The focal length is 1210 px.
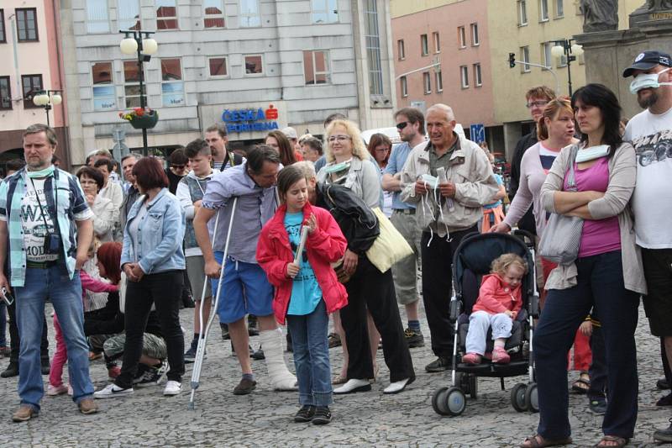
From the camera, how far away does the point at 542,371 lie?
6.78m

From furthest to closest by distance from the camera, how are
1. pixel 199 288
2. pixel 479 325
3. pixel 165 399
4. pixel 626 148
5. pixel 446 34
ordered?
pixel 446 34, pixel 199 288, pixel 165 399, pixel 479 325, pixel 626 148

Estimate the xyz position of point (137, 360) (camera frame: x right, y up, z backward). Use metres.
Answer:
(-1.62, -1.11, -9.91)

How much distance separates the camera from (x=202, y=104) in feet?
172

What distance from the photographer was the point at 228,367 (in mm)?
10930

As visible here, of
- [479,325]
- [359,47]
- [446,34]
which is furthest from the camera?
[446,34]

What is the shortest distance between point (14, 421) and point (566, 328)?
4421mm

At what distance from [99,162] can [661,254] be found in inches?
377

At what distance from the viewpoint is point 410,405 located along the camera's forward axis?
8461 millimetres

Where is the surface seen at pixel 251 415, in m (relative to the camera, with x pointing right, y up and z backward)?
(-0.60, -1.36, -8.60)

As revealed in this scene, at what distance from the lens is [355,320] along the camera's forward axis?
30.3 feet

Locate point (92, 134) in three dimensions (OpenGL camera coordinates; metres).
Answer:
(-10.37, 3.83, -51.75)

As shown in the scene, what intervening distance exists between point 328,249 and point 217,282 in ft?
6.48

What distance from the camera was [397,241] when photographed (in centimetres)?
915

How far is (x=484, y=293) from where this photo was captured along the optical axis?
27.0ft

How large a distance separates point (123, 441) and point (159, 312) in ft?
5.99

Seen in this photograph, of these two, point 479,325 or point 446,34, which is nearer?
point 479,325

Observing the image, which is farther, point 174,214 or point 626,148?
point 174,214

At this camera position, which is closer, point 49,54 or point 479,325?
point 479,325

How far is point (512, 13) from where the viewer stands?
7112 cm

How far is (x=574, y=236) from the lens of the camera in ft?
22.0

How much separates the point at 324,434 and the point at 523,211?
7.58ft

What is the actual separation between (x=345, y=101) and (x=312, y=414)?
46.2 m
